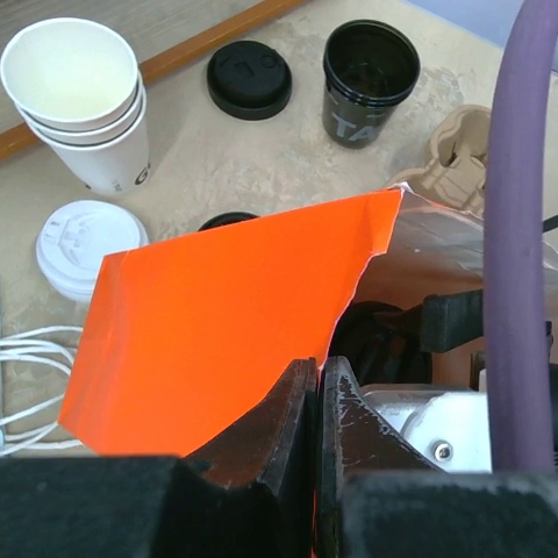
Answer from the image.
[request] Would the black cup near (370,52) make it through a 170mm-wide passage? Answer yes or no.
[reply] yes
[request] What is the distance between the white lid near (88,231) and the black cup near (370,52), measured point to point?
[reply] 306mm
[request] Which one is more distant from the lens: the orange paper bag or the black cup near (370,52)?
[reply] the black cup
